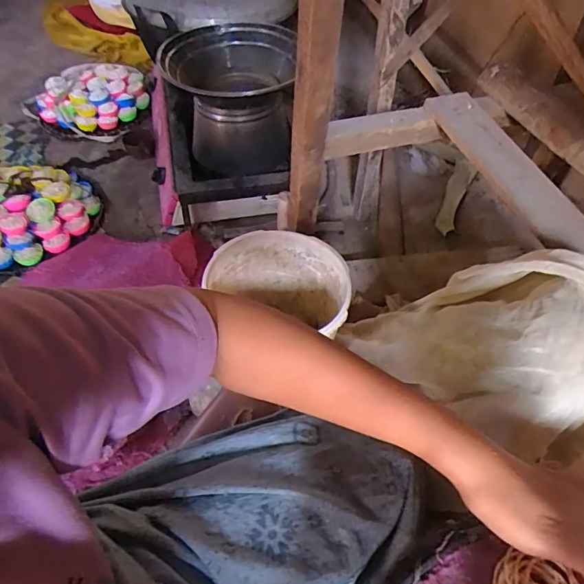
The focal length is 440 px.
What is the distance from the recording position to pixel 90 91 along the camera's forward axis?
127.6 centimetres

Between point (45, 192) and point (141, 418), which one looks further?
point (45, 192)

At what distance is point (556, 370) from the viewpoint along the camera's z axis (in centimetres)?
48.1

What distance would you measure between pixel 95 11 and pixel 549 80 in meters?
1.536

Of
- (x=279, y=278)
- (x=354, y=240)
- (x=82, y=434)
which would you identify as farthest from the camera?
(x=354, y=240)

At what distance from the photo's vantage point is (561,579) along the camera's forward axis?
0.327 metres

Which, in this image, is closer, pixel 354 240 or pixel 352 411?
pixel 352 411

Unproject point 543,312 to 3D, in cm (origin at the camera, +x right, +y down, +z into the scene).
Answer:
(29.2, 2.4, 51.3)

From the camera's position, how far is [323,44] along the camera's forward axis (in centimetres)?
60.9

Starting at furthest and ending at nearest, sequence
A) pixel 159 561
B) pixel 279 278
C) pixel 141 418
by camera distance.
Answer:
1. pixel 279 278
2. pixel 159 561
3. pixel 141 418

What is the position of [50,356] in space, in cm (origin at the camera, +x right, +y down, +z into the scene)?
(-12.6, 3.4, 23.1)

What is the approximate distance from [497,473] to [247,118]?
2.694 feet

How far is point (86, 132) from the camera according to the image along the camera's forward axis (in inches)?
50.57

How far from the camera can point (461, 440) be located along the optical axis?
0.298 metres

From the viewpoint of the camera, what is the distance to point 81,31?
161.6 cm

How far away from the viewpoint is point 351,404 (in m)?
0.340

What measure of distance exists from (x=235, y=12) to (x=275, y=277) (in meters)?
0.675

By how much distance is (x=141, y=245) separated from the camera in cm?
103.4

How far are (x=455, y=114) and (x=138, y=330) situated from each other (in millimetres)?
730

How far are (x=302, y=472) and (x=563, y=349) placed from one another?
0.319m

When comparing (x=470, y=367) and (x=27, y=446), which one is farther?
(x=470, y=367)

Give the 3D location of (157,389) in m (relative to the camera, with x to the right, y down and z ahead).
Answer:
(-0.091, 0.067, 0.300)

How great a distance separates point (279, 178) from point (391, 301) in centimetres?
37.2
